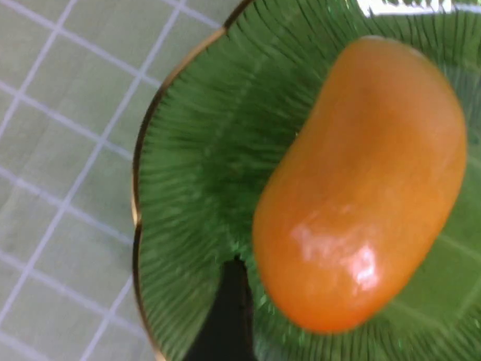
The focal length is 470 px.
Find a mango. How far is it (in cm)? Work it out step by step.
Pixel: (361, 183)
Edges: (291, 320), (432, 66)
Size in the image = √((432 − 291)² + (320 − 66)²) = 291 px
True size ≈ 10.2 cm
Depth = focal length × true size / size in the image = 470 × 10.2 / 291 = 16.5 cm
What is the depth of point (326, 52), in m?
0.22
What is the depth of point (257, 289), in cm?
23.2
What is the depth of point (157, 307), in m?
0.20
